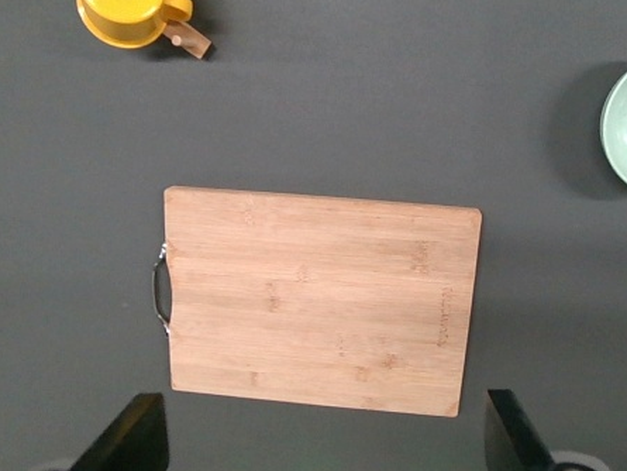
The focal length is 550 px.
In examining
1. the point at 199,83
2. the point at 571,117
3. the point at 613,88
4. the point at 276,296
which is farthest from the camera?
the point at 276,296

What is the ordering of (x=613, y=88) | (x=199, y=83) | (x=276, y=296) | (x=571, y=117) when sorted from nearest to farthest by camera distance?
(x=613, y=88)
(x=571, y=117)
(x=199, y=83)
(x=276, y=296)

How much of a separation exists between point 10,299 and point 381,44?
1.661 ft

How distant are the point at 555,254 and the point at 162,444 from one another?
1.616 ft

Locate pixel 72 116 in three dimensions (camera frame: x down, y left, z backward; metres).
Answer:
(-0.125, 0.251, -0.591)

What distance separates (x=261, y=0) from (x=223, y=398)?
1.436ft

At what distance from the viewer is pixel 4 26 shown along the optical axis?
57.6 centimetres

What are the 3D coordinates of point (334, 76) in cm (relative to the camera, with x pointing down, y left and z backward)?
(-15.7, -2.2, -53.8)

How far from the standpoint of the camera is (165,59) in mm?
559

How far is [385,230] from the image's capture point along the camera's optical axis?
55.7cm

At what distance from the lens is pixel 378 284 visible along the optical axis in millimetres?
574

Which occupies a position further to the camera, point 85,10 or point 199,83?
point 199,83

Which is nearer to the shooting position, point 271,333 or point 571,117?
point 571,117

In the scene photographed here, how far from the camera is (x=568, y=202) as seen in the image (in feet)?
1.749

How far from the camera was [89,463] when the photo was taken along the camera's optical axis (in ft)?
0.401

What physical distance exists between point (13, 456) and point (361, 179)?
559mm

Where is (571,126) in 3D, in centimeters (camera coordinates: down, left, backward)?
(-10.8, -25.4, -51.3)

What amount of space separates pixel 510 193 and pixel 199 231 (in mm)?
327

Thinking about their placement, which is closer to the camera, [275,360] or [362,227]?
[362,227]

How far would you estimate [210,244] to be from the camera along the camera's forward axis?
59.3 centimetres

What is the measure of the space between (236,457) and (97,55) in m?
0.477

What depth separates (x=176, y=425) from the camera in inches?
26.40

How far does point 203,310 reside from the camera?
0.616 metres
